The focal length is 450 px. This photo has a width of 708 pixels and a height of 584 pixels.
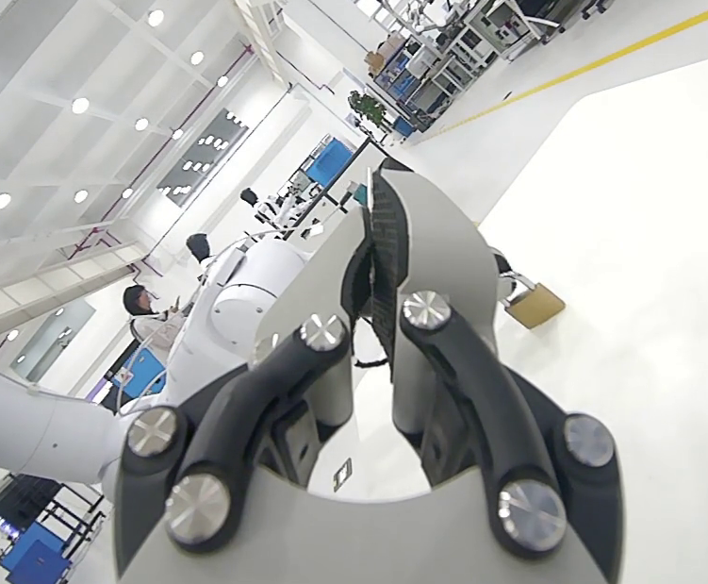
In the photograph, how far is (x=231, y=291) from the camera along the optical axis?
1.452 feet

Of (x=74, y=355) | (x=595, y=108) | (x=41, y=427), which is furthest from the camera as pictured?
(x=74, y=355)

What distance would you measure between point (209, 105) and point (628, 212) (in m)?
6.670

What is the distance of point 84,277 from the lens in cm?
612.6

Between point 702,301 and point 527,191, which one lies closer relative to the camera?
point 702,301

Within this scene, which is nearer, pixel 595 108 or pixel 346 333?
pixel 346 333

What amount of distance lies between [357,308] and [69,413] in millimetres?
541

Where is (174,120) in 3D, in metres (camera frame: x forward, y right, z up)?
(6.058, -2.553, 2.436)

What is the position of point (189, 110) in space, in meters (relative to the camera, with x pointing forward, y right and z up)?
(6.073, -2.347, 2.585)

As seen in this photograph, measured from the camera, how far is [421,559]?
0.061 meters

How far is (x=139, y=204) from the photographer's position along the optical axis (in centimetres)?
626.0

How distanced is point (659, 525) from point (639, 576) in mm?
25

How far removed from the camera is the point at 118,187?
6157 millimetres

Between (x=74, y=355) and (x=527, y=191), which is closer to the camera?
(x=527, y=191)

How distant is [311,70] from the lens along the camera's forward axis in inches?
234.78

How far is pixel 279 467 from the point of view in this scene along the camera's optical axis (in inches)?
3.29

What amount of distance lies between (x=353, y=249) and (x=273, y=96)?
6721mm

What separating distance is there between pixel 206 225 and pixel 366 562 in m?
6.620

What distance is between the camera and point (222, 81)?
19.839ft

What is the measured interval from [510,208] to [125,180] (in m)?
6.674

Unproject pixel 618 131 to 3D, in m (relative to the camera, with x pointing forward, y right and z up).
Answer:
(0.507, 0.319, 0.188)

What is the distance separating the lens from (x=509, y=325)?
465 millimetres

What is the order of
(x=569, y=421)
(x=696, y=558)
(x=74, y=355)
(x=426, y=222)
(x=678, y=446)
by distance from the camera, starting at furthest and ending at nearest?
(x=74, y=355)
(x=678, y=446)
(x=696, y=558)
(x=426, y=222)
(x=569, y=421)
